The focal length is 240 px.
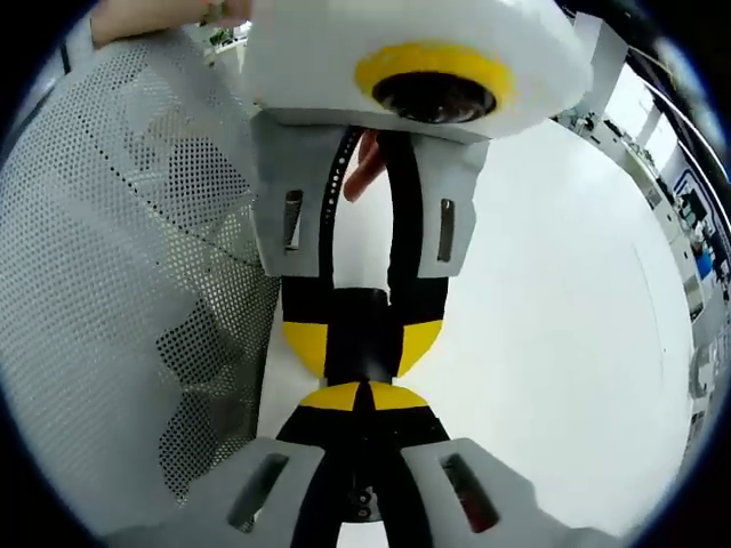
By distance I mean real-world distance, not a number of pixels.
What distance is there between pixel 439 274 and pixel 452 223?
0.077ft

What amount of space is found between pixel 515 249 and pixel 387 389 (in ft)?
0.598

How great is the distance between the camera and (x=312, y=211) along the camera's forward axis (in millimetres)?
86

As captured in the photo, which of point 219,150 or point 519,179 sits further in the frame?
point 519,179

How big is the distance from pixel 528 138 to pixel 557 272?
1.055ft

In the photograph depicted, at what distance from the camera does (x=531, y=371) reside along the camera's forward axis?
0.142 m

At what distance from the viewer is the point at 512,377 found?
0.461 ft

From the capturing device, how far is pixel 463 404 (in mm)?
133

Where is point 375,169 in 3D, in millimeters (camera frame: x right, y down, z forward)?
(6, -53, 115)

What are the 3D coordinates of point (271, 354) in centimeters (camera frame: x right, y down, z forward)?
(-6.1, 5.4, 14.3)

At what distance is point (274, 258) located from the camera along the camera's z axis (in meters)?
0.094

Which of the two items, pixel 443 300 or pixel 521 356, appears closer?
pixel 443 300

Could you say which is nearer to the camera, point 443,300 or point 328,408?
point 328,408

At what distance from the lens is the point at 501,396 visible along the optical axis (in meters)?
0.134

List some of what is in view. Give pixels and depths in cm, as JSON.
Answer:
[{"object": "remote", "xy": [363, 325], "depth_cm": 13.9}]

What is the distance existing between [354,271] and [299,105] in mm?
134

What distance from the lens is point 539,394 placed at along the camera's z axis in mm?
132

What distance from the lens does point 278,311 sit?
0.514ft
